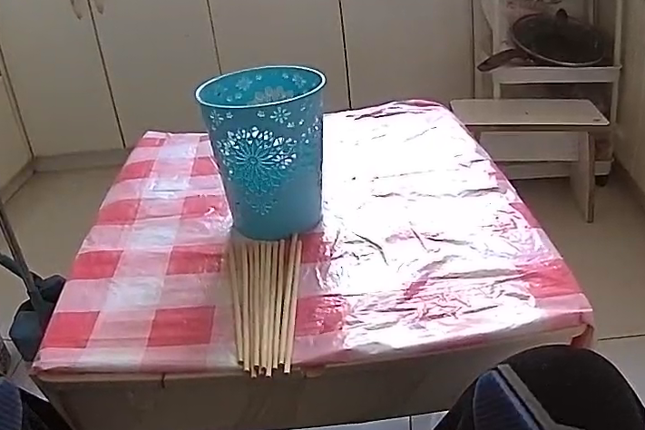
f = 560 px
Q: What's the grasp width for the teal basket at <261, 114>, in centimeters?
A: 11.3 cm
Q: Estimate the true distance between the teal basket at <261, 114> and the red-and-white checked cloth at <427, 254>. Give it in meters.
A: 0.220 m
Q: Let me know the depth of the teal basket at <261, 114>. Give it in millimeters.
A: 539 mm
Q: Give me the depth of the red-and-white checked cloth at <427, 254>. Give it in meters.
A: 0.551 m
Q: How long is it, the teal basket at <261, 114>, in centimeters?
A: 20.6 cm
